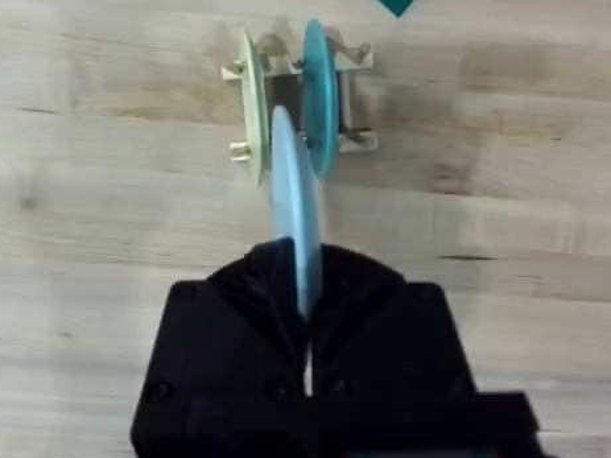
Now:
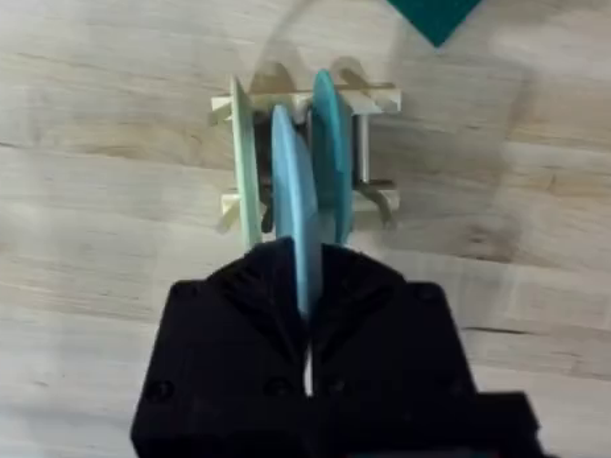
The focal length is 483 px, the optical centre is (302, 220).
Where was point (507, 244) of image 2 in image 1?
[469, 179]
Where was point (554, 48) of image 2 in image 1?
[489, 15]
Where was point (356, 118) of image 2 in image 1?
[339, 74]
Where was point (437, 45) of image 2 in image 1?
[398, 16]
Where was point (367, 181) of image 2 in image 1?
[350, 128]
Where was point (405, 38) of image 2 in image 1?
[373, 10]
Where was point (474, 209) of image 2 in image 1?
[439, 149]
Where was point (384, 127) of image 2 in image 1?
[362, 82]
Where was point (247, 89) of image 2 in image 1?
[249, 56]
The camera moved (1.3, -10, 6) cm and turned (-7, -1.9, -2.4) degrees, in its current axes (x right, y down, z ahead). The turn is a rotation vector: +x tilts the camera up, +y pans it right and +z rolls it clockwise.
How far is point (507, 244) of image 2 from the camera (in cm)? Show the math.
Match in image 1: (469, 179)
Lens distortion: small
Corrected for the turn = (469, 179) rotated by (7, 1.9, 2.4) degrees = (493, 125)
Shift in y = 125 - 244 = -119 px
Pixels from centre = 125 - 220 = -95 px
Depth = (focal length * move down - pixels from centre * move ahead) / shift = (483 * (-10) - (-95) * 6) / (-119) = (-4830 - (-570)) / (-119) = -4260 / (-119) = 35.8 cm
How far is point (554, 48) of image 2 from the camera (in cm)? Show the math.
Match in image 1: (489, 15)
Lens distortion: small
Corrected for the turn = (489, 15) rotated by (7, 1.9, 2.4) degrees = (530, -53)
Shift in y = -53 - 48 = -101 px
Pixels from centre = -53 - 220 = -273 px
Depth = (focal length * move down - pixels from centre * move ahead) / shift = (483 * (-10) - (-273) * 6) / (-101) = (-4830 - (-1638)) / (-101) = -3192 / (-101) = 31.6 cm
